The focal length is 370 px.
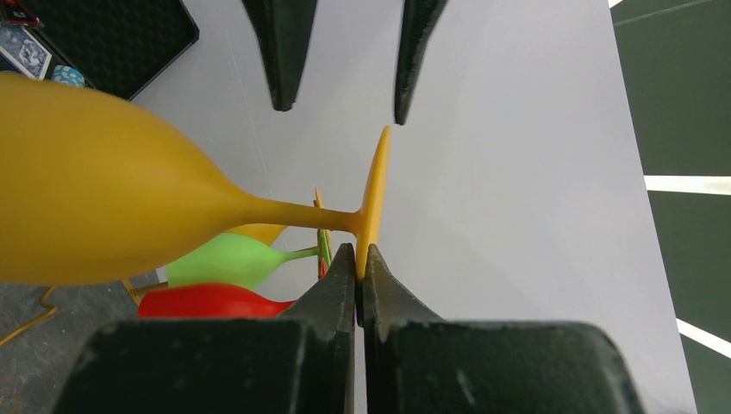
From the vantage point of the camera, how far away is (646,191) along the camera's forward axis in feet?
2.365

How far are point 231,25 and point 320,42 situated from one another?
0.542ft

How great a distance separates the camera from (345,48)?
0.687 metres

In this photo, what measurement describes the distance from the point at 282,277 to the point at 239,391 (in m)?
0.711

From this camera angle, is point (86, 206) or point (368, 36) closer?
point (86, 206)

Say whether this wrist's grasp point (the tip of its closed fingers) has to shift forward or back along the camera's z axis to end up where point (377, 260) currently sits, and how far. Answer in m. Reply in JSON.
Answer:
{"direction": "back", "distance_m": 0.028}

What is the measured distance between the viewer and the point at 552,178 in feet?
2.339

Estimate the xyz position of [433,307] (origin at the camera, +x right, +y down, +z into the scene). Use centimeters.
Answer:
(13.5, 19.3, 72.5)

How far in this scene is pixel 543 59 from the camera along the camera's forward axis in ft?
2.292

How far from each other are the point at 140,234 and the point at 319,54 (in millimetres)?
633

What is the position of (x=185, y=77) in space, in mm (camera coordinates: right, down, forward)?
(-328, -242, 683)

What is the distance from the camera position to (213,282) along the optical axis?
36.4 cm

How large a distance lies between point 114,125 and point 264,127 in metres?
0.592

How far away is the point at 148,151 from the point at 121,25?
0.583m

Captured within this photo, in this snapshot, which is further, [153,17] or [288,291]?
[288,291]

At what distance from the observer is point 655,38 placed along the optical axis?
45.80 inches

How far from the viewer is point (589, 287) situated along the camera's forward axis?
28.67 inches

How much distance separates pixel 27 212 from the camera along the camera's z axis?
0.109m

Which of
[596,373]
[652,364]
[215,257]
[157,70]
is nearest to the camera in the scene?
[596,373]

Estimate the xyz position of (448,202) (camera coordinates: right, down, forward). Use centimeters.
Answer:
(16.2, -1.2, 71.2)

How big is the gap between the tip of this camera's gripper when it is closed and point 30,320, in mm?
476

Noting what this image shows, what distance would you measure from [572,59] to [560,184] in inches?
9.27

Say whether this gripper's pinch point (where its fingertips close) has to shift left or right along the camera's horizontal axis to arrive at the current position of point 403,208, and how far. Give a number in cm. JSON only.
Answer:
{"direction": "right", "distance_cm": 7.8}

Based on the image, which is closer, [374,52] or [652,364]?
[374,52]

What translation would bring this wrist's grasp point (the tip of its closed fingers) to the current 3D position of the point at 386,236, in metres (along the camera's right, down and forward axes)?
(0.046, 0.038, 0.565)

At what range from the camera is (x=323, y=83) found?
0.691 meters

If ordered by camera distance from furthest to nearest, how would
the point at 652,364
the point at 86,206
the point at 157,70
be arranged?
the point at 652,364, the point at 157,70, the point at 86,206
